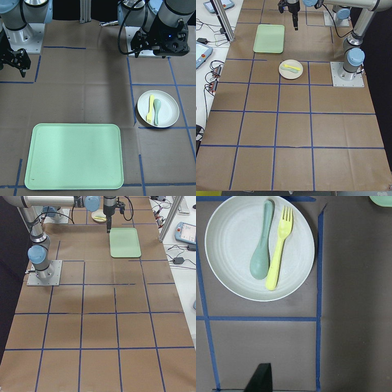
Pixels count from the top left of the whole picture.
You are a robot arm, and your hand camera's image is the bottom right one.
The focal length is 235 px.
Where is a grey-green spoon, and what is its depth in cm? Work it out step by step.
Pixel: (260, 247)
Edges: (257, 279), (268, 200)
Size in pixels = √((268 - 257)² + (279 - 200)²) = 80 px
Real size ≈ 15.4 cm
Depth = focal length · real size / size in pixels = 235 · 15.4 / 80 = 45.2 cm
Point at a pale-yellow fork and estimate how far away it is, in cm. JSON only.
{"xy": [279, 247], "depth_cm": 44.7}
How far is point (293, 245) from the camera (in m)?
0.455
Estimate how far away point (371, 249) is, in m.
0.458
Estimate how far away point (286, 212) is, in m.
0.425
